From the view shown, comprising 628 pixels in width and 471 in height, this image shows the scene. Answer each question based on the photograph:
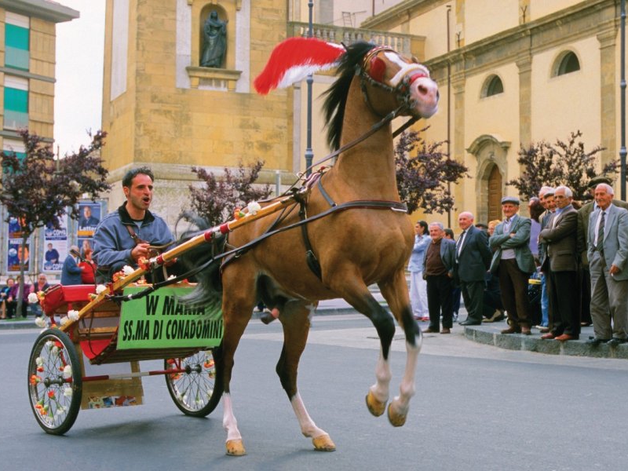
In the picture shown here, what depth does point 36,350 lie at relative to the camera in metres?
7.55

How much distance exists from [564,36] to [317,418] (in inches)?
1206

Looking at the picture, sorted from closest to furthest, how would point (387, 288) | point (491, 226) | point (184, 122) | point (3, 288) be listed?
point (387, 288), point (491, 226), point (3, 288), point (184, 122)

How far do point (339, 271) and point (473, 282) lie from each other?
466 inches

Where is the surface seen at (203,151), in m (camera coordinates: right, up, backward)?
(-4.30, 3.26, -35.28)

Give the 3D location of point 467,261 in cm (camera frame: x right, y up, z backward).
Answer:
(289, -48, -1704)

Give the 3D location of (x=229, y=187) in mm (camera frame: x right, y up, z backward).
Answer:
(-3084, 1764, -33037)

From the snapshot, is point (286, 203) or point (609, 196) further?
point (609, 196)

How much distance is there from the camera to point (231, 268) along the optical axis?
6.97 metres

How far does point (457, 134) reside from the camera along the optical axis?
41.7 m

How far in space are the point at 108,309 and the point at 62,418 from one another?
969 mm

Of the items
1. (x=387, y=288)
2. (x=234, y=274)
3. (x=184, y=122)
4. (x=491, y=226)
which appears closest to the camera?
(x=387, y=288)

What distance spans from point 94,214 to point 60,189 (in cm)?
207

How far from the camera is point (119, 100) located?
36059 mm

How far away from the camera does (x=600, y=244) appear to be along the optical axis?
41.0 ft

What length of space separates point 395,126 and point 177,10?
32.4ft

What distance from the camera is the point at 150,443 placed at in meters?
6.76

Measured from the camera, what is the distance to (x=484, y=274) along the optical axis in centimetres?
1711

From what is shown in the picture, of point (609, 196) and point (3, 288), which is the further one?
point (3, 288)

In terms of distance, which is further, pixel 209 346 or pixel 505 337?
pixel 505 337

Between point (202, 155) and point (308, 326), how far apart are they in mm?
28857

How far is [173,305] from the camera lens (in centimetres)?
735

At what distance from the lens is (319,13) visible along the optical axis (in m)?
48.3
